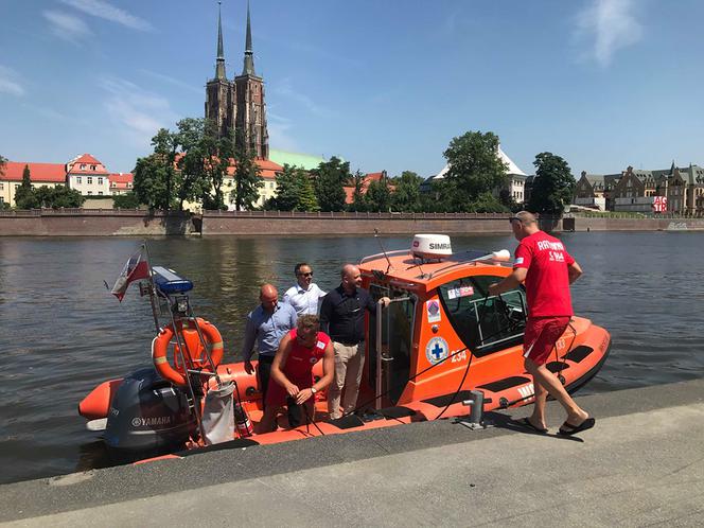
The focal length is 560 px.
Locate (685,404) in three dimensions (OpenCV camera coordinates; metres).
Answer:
(3.17, 1.34, 5.32)

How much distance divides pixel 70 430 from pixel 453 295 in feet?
20.7

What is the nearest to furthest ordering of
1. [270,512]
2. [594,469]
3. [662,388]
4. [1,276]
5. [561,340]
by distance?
[270,512] → [594,469] → [662,388] → [561,340] → [1,276]

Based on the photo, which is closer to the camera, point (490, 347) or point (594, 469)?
point (594, 469)

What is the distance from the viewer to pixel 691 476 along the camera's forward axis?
3.88 m

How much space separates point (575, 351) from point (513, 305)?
1256 millimetres

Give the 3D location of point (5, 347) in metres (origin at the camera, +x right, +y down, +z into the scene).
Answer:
(-8.62, 2.07, 13.93)

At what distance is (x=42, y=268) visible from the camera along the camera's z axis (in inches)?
1271

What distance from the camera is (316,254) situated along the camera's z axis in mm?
45219

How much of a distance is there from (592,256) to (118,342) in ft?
134

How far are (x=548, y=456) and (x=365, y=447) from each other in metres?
1.40

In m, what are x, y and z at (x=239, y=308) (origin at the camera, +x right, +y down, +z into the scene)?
(-3.92, 1.53, 19.42)

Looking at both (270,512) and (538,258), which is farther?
(538,258)

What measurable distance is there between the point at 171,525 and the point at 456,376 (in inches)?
149

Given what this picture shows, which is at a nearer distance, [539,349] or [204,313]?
[539,349]

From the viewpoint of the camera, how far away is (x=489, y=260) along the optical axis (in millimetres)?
6660

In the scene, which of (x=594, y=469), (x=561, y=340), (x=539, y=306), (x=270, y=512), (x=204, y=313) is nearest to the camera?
(x=270, y=512)

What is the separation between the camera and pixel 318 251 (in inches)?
1933

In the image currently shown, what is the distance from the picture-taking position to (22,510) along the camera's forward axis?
3395 mm

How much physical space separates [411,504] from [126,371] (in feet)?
32.4

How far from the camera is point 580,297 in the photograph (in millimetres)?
22891

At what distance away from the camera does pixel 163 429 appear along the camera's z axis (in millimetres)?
5754

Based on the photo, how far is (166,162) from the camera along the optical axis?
75.4 meters
